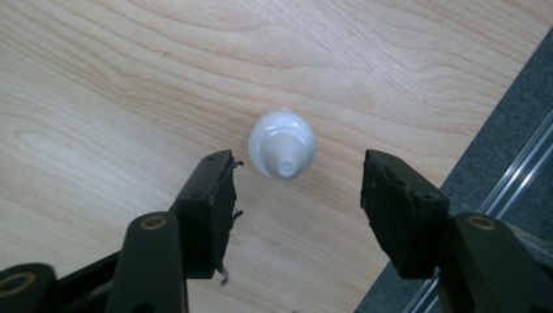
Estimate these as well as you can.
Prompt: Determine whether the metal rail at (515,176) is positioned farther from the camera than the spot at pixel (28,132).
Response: yes

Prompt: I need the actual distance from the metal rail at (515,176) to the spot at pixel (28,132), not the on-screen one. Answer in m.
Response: 1.122 m

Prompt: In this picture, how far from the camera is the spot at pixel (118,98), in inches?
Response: That's 6.6 in.

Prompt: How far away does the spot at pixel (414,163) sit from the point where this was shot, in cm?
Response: The spot at pixel (414,163) sits about 18.2 cm away.

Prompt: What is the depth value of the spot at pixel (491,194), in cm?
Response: 87.3 cm.

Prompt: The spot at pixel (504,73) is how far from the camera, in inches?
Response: Close to 6.7 in.

